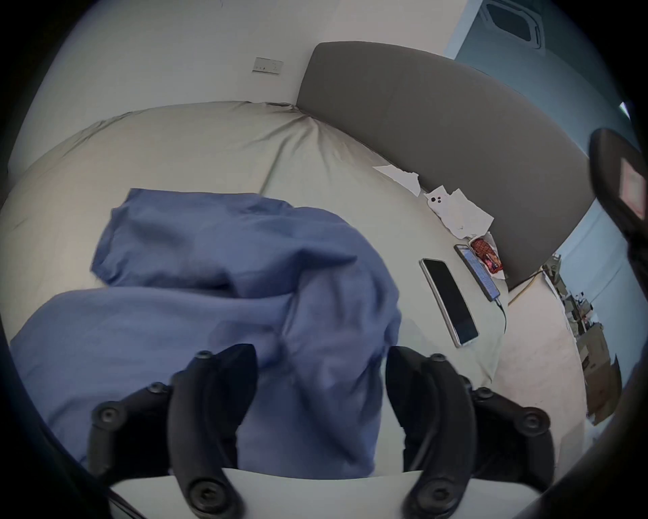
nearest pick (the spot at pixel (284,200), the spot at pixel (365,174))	spot at pixel (284,200)
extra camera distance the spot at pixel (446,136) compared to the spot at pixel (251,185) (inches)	6.6
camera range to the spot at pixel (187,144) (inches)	12.5
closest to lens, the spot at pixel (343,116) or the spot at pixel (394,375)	spot at pixel (394,375)
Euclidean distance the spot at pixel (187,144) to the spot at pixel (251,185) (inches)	9.9
